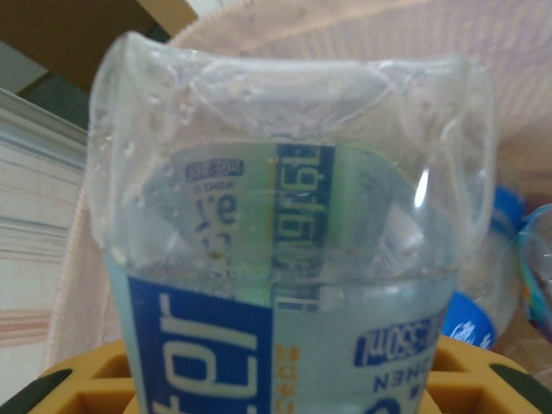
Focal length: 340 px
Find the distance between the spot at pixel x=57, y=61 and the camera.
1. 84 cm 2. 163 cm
2
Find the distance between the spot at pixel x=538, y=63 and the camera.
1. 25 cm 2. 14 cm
2
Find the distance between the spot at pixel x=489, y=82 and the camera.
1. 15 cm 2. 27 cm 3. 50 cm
1
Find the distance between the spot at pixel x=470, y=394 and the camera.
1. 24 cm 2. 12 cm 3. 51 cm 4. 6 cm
4
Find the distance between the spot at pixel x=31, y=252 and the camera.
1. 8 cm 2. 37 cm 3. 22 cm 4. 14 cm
2
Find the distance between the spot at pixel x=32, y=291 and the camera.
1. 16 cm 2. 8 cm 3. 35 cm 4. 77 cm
3
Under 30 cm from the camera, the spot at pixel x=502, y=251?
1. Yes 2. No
1
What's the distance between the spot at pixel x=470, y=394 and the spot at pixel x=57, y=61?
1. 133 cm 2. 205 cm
2
